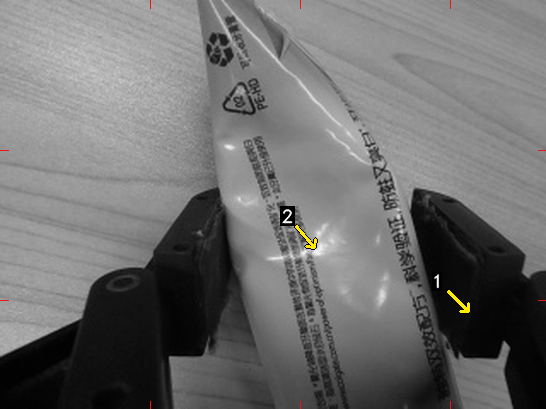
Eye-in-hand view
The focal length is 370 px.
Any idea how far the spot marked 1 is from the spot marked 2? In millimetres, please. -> 33
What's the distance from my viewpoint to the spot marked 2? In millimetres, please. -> 68
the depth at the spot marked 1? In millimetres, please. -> 70
